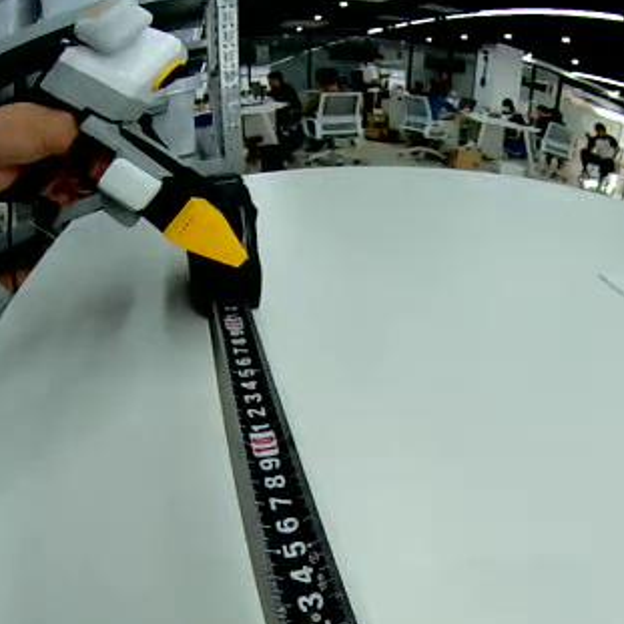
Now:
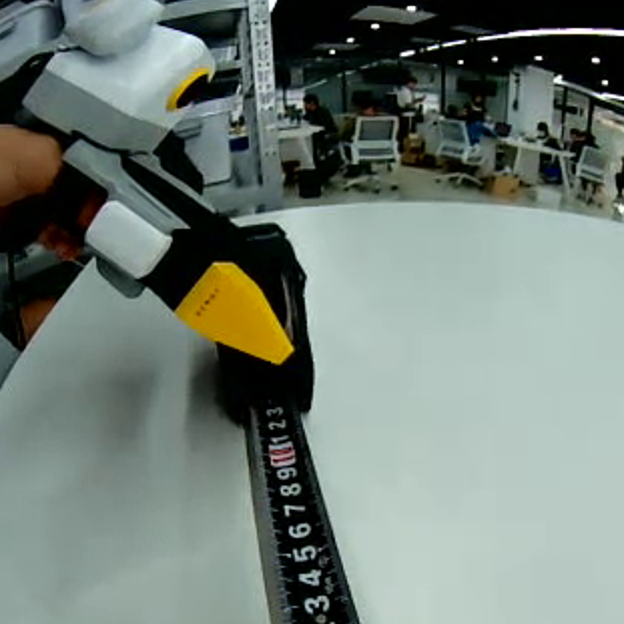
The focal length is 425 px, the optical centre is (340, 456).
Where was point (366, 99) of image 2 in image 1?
[331, 75]
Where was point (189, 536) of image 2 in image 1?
[162, 385]
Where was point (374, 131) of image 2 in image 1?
[338, 106]
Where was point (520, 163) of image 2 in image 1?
[484, 138]
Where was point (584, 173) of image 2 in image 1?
[549, 148]
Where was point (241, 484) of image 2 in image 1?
[202, 352]
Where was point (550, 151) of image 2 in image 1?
[515, 126]
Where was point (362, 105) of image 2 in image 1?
[326, 81]
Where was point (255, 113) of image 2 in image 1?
[220, 90]
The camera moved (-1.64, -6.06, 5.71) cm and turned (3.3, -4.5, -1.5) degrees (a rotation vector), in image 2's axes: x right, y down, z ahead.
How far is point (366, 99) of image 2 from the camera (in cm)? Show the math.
Match in image 1: (331, 75)
Lens distortion: too large to triangulate
Depth by eye ≈ 368.1 cm
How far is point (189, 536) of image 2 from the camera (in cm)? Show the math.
Match in image 1: (162, 385)
Lens distortion: too large to triangulate
Depth by eye ≈ 16.4 cm
